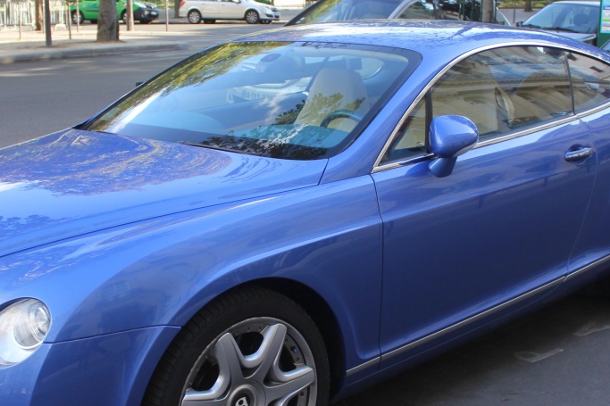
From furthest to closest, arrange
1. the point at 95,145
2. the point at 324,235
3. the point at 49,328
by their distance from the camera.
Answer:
the point at 95,145 → the point at 324,235 → the point at 49,328

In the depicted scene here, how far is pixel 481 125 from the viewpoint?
4068mm

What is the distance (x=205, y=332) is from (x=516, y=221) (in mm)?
1731

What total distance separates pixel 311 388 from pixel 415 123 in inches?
45.5

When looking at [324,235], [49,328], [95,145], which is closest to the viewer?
[49,328]

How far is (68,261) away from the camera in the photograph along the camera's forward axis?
2.74 metres

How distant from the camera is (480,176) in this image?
3.89 meters

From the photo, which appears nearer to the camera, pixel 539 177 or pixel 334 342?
pixel 334 342

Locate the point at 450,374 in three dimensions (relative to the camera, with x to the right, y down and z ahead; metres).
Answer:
(0.68, 0.80, 4.38)

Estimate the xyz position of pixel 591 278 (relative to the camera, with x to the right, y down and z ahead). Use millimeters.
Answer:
(1420, 378, 4695)

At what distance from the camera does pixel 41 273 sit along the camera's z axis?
2.69m

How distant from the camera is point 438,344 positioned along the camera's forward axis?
3.84 meters

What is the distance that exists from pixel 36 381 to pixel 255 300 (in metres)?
0.77

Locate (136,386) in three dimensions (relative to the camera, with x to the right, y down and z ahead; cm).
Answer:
(-49, 54, 273)

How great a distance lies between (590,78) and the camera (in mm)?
4830

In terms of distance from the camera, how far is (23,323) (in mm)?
2629

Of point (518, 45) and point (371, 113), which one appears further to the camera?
point (518, 45)

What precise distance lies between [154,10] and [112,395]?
41453 mm

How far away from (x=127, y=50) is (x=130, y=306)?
23.9m

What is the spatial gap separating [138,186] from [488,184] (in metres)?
1.49

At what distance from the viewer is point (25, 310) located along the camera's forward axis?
8.66 ft

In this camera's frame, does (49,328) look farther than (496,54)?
No

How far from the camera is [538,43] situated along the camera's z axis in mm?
4636
